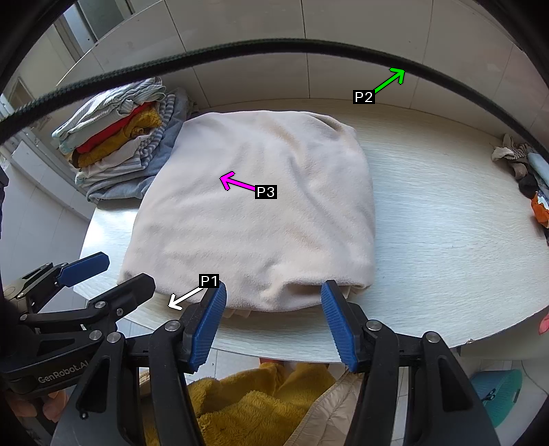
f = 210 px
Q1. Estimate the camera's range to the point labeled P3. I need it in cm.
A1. 20.7 centimetres.

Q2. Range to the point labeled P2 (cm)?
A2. 21.8 centimetres.

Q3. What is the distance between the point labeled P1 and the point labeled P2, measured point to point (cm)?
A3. 47.8 centimetres.

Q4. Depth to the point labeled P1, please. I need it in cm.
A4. 21.7 centimetres.

